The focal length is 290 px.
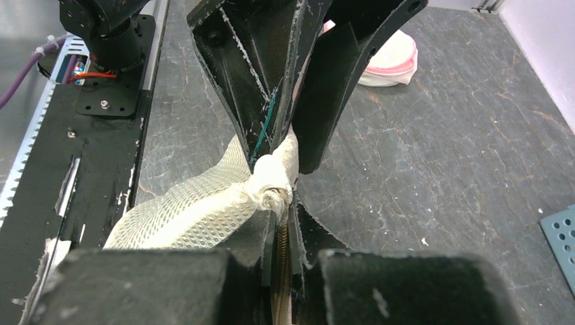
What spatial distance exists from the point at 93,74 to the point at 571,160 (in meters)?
0.740

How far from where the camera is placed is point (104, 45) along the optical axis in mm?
358

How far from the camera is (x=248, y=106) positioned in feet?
0.480

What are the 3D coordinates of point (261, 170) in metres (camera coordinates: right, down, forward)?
(-0.011, 0.003, 0.131)

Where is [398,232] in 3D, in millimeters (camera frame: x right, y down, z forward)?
(142, 88, 370)

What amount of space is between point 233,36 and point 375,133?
0.336 meters

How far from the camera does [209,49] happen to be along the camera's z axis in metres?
0.150

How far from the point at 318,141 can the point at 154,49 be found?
0.381m

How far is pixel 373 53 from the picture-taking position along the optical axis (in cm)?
17.4

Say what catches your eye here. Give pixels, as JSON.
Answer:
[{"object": "zip", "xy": [280, 253]}]

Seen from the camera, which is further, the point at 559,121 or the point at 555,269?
the point at 559,121

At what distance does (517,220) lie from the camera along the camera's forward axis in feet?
1.338

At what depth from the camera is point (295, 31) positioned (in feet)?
0.396

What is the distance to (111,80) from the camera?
392 millimetres

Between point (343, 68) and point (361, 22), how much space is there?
0.026m

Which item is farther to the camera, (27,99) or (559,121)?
(559,121)

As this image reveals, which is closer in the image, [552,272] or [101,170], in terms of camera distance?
[101,170]

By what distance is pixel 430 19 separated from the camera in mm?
607
